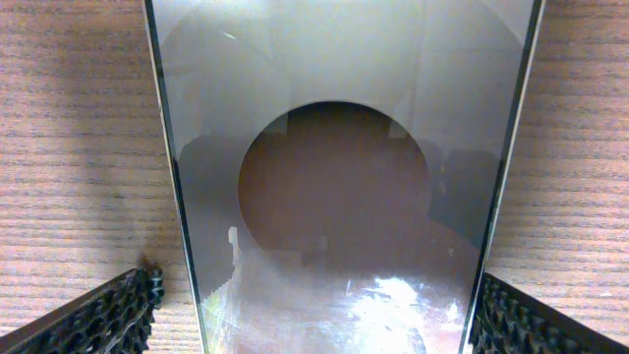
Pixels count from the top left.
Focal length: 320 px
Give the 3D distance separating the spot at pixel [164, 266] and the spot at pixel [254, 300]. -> 1.2 in
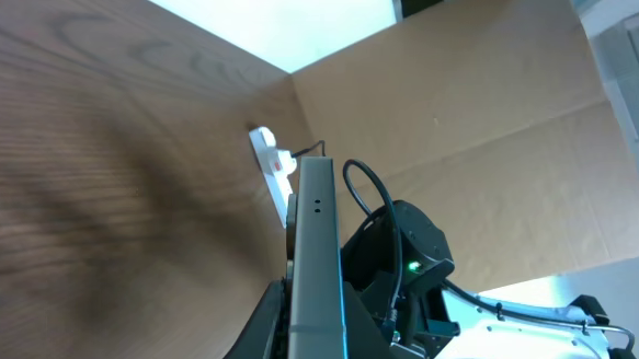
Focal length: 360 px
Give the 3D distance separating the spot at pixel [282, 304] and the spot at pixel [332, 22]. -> 35.8 in
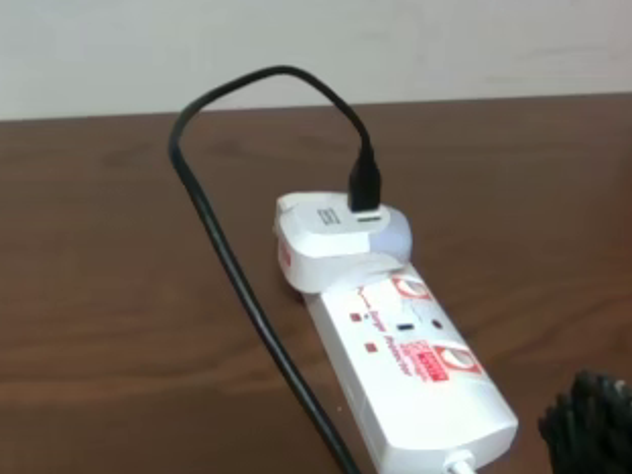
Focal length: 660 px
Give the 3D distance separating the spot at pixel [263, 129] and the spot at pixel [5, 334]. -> 12.1 in
